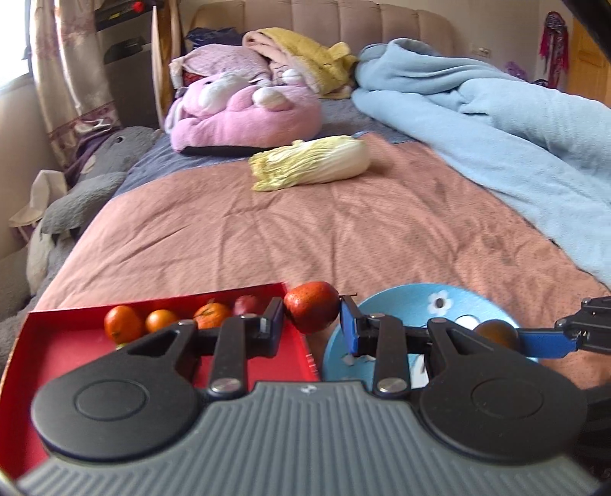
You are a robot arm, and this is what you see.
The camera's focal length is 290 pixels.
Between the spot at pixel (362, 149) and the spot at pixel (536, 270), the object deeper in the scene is the spot at pixel (362, 149).
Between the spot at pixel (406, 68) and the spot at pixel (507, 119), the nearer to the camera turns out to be the spot at pixel (507, 119).
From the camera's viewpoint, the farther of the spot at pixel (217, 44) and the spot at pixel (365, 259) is the spot at pixel (217, 44).
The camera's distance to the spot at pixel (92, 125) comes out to 100.1 cm.
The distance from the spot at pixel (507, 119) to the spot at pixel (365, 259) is 44.9 cm.
